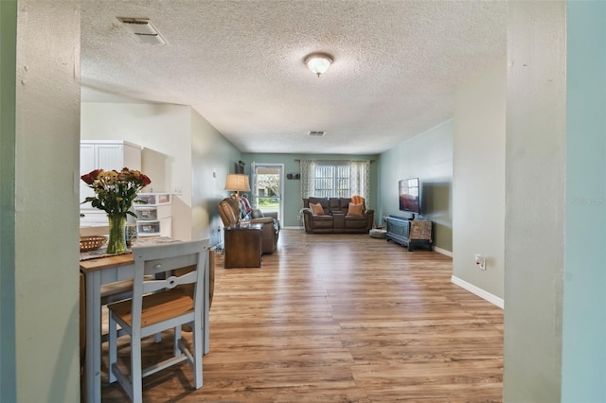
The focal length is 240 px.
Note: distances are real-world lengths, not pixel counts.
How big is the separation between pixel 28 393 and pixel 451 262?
14.7 feet

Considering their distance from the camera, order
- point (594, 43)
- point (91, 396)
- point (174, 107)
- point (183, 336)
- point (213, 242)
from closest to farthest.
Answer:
1. point (594, 43)
2. point (91, 396)
3. point (183, 336)
4. point (174, 107)
5. point (213, 242)

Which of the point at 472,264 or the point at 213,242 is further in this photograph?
the point at 213,242

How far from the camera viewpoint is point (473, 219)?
8.80 feet

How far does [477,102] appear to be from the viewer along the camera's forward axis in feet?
8.61

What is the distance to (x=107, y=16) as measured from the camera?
1.76 metres

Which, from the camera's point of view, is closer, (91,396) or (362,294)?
(91,396)

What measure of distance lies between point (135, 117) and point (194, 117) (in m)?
0.81

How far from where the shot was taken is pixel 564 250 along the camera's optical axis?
1.82 ft

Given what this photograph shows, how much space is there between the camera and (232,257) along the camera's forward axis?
3.62m

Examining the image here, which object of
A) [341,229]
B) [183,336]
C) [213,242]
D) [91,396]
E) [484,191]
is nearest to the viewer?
[91,396]

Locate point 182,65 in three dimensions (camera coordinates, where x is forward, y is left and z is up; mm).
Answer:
(2414, 1203, 1354)

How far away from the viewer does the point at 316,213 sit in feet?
22.6

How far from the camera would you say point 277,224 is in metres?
5.33

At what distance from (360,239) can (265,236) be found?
2581 millimetres

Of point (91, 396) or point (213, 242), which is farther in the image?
point (213, 242)

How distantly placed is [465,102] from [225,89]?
9.30 feet

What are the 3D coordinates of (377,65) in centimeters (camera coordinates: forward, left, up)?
(237, -73, 133)

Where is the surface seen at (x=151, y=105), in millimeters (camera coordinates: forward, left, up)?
(3561, 2233, 1412)

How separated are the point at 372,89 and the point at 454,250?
87.3 inches

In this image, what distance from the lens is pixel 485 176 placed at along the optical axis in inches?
99.7

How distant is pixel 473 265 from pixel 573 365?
8.25ft

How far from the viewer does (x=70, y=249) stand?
90 centimetres
